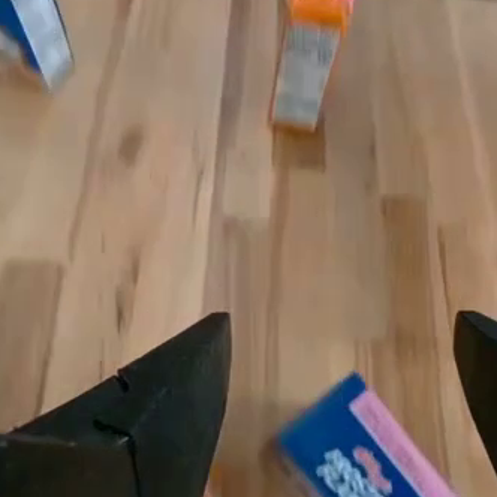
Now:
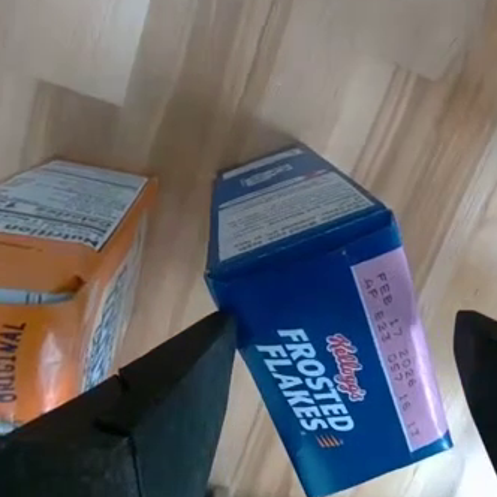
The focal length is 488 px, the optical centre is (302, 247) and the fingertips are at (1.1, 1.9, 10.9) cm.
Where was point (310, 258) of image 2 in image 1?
[328, 410]
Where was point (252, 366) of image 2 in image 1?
[316, 484]
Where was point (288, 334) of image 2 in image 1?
[331, 456]
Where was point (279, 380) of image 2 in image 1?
[335, 489]
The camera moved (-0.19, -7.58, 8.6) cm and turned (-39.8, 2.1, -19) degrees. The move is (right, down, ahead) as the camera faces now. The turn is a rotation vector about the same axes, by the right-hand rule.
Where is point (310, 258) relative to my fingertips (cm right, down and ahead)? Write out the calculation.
Match in image 1: (328, 410)
Lens distortion: small
Corrected for the turn = (328, 410) rotated by (39.8, -2.1, 19) degrees = (313, 60)
Shift in y = 60 - 258 = -198 px
Pixels from centre = 60 - 247 = -187 px
Depth = (focal length * move down - pixels from centre * move ahead) / shift = (488 * (-7.58) - (-187) * 8.6) / (-198) = (-3699.04 - (-1608.2)) / (-198) = -2090.84 / (-198) = 10.6 cm
Right of the camera = (x - centre x) * depth / focal length = (310 - 302) * 10.6 / 488 = 0.2 cm
Down from the camera = (y - centre y) * depth / focal length = (258 - 247) * 10.6 / 488 = 0.2 cm
Offset = (right, down, depth) - fingertips = (0.2, 0.2, 10.6) - (1.1, 1.9, 10.9) = (-0.9, -1.7, -0.3) cm
Would closing now pinch that exact spot? maybe
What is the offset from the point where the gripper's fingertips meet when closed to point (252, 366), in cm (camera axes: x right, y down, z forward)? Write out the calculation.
Match in image 1: (316, 484)
Lens distortion: small
Corrected for the turn = (316, 484) rotated by (39.8, -2.1, 19) degrees = (280, 122)
Shift in y = 122 - 366 = -244 px
Pixels from centre = 122 - 247 = -125 px
Depth = (focal length * move down - pixels from centre * move ahead) / shift = (488 * (-7.58) - (-125) * 8.6) / (-244) = (-3699.04 - (-1075)) / (-244) = -2624.04 / (-244) = 10.8 cm
Right of the camera = (x - centre x) * depth / focal length = (252 - 302) * 10.8 / 488 = -1.1 cm
Down from the camera = (y - centre y) * depth / focal length = (366 - 247) * 10.8 / 488 = 2.6 cm
Offset = (right, down, depth) - fingertips = (-1.1, 2.6, 10.8) - (1.1, 1.9, 10.9) = (-2.2, 0.7, -0.1) cm
Would closing now pinch that exact spot? maybe
